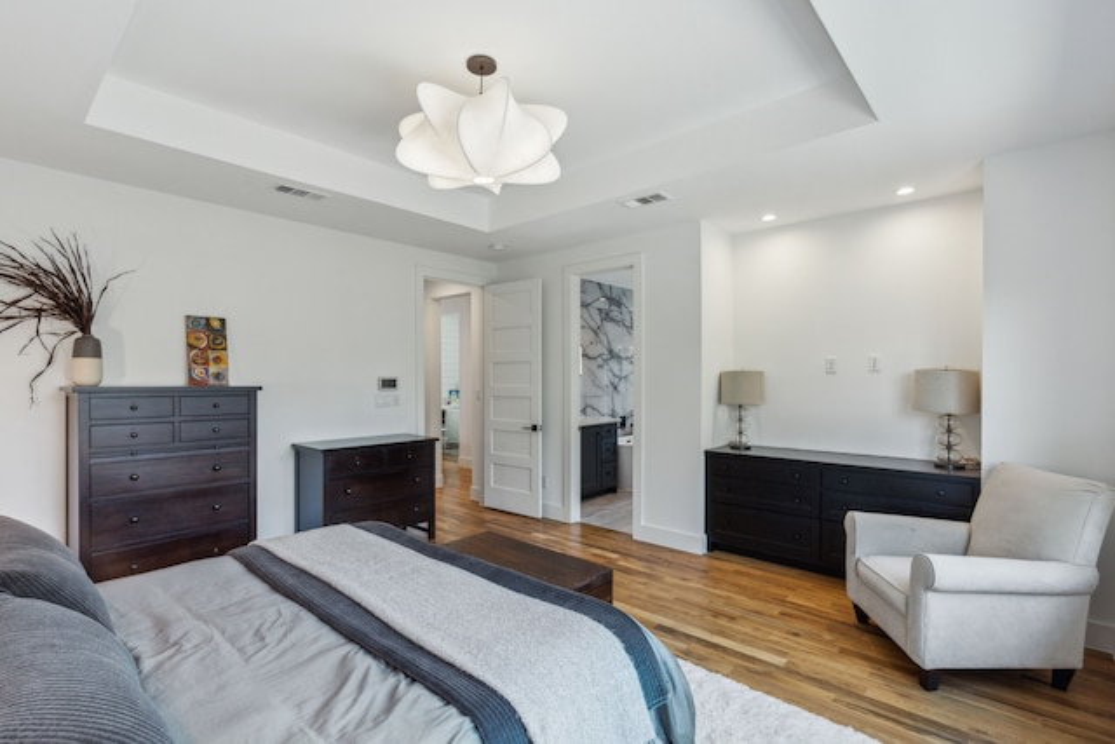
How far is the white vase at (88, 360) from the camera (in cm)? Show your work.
Endpoints: (86, 334), (86, 386)
Physical size ≈ 27.5 cm
Apparent size = 386 − 334 = 52 px
Focal length ≈ 540 px
Distance from the camera = focal length × physical size / apparent size = 540 × 27.5 / 52 = 285.6 cm
